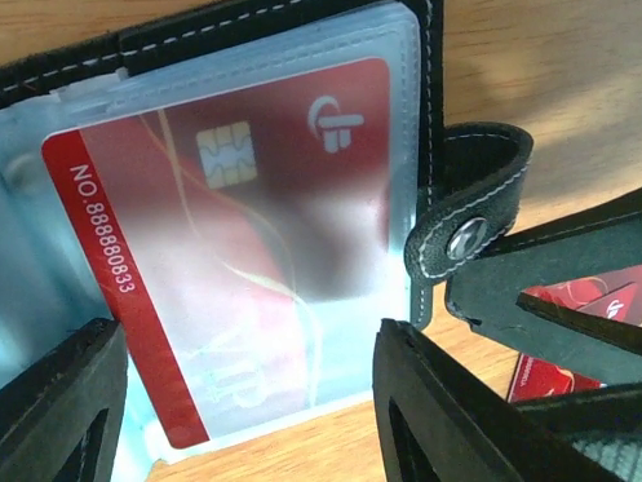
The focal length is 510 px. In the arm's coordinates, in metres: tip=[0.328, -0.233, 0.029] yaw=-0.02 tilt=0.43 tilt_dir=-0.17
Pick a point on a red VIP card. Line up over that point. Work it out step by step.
Red VIP card: pixel (229, 209)
Spot straight below the gripper: (237, 325)
Gap right in the image ≈ -0.002 m
Gap up in the image ≈ 0.028 m
Image right, in the arm's axes = (cos(yaw), sin(yaw)) = (cos(-0.02), sin(-0.02)) = (1.000, -0.020)
Image up, in the arm's axes = (-sin(yaw), cos(yaw)) = (0.020, 1.000)
Move = gap right · image right + gap up · image up = -0.002 · (1.000, -0.020) + 0.028 · (0.020, 1.000) = (-0.001, 0.028) m
New position = tip + move = (0.328, -0.233) + (-0.001, 0.028) = (0.327, -0.205) m
Length of the move = √((-0.001)² + 0.028²) = 0.028 m
Lined up before the move (within 0.02 m)? 0.028 ≥ 0.02, so no
